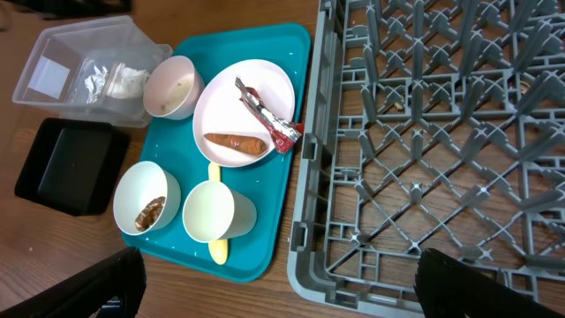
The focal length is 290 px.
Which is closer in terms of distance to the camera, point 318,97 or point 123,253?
point 123,253

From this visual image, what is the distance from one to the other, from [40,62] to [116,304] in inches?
31.73

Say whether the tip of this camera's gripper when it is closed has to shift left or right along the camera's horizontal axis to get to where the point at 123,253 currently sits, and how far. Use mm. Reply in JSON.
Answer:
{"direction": "left", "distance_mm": 47}

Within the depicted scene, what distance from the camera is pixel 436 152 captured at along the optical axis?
0.340 metres

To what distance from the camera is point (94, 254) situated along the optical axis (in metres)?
0.536

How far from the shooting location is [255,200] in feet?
1.399

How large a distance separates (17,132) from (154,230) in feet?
2.068

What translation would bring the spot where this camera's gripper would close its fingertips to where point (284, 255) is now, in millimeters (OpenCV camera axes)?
(7, 98, 293)

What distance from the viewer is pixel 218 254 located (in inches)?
16.43

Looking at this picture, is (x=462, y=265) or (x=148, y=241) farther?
(x=148, y=241)

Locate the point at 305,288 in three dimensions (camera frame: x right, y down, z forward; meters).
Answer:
(0.024, 0.123, 0.268)

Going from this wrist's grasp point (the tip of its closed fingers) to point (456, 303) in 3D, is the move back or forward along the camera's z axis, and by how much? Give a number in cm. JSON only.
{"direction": "back", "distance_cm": 1.9}

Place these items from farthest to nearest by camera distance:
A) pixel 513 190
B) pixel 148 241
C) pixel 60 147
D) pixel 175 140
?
pixel 60 147 → pixel 175 140 → pixel 148 241 → pixel 513 190

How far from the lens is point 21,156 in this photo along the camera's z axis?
744 millimetres

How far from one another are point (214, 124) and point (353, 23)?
0.908 ft

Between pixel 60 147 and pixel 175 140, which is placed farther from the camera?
pixel 60 147

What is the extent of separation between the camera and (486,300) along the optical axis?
64 mm

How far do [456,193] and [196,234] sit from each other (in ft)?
1.018

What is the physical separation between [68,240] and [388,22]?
70.7 centimetres

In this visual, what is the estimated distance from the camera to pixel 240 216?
0.366 meters

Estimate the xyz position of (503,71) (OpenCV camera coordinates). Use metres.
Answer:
(0.256, -0.099, 0.324)

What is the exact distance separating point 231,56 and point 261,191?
0.265 meters

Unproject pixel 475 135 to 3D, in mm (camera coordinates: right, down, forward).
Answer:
(178, -20, 258)

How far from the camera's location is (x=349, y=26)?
431mm

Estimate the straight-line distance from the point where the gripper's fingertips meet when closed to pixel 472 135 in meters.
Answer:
0.253

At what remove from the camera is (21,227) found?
656mm

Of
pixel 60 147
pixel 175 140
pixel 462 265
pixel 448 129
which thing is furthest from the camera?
pixel 60 147
